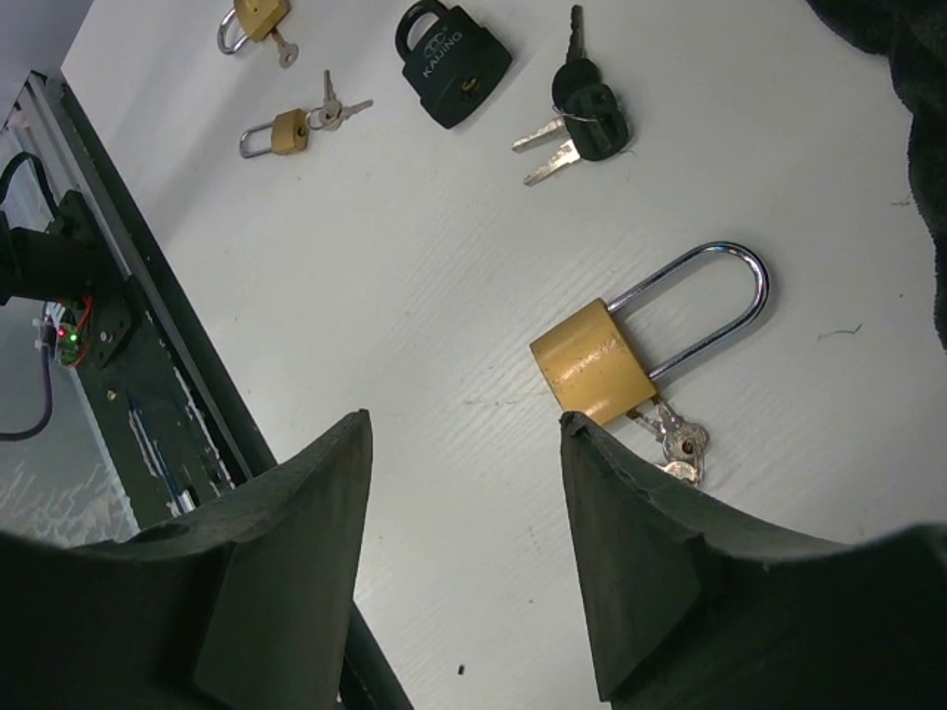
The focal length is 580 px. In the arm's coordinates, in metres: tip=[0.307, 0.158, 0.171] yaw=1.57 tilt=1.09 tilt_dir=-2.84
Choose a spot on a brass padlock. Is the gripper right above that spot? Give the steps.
Brass padlock: pixel (589, 366)
Spot straight below the gripper: (627, 424)
Gap right in the picture ≈ -0.014 m
Gap up in the picture ≈ 0.029 m
Picture right, in the arm's axes = (cos(yaw), sin(yaw)) = (cos(1.57), sin(1.57)) = (0.001, 1.000)
Picture up, in the arm's axes = (-sin(yaw), cos(yaw)) = (-1.000, 0.001)
Move = gap right * picture right + gap up * picture up = -0.014 * (0.001, 1.000) + 0.029 * (-1.000, 0.001) = (-0.029, -0.014) m
Target = tip + move = (0.307, 0.158) + (-0.029, -0.014) = (0.278, 0.144) m
Length of the move = sqrt((-0.029)^2 + (-0.014)^2) = 0.032 m
Lined up (within 0.02 m)? 0.032 >= 0.02, so no
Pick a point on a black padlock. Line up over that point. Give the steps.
Black padlock: pixel (459, 62)
Spot straight below the gripper: (627, 424)
Gap right in the picture ≈ -0.081 m
Gap up in the picture ≈ 0.205 m
Picture right, in the arm's axes = (cos(yaw), sin(yaw)) = (cos(1.57), sin(1.57)) = (0.001, 1.000)
Picture up, in the arm's axes = (-sin(yaw), cos(yaw)) = (-1.000, 0.001)
Move = gap right * picture right + gap up * picture up = -0.081 * (0.001, 1.000) + 0.205 * (-1.000, 0.001) = (-0.205, -0.081) m
Target = tip + move = (0.307, 0.158) + (-0.205, -0.081) = (0.102, 0.077) m
Length of the move = sqrt((-0.205)^2 + (-0.081)^2) = 0.220 m
Already lined up (within 0.02 m)? 0.220 >= 0.02, so no
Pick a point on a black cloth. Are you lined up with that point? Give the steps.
Black cloth: pixel (906, 30)
Spot straight below the gripper: (627, 424)
Gap right in the picture ≈ 0.118 m
Gap up in the picture ≈ 0.139 m
Picture right, in the arm's axes = (cos(yaw), sin(yaw)) = (cos(1.57), sin(1.57)) = (0.001, 1.000)
Picture up, in the arm's axes = (-sin(yaw), cos(yaw)) = (-1.000, 0.001)
Move = gap right * picture right + gap up * picture up = 0.118 * (0.001, 1.000) + 0.139 * (-1.000, 0.001) = (-0.139, 0.118) m
Target = tip + move = (0.307, 0.158) + (-0.139, 0.118) = (0.168, 0.276) m
Length of the move = sqrt((-0.139)^2 + 0.118^2) = 0.182 m
Lined up (within 0.02 m)? 0.182 >= 0.02, so no
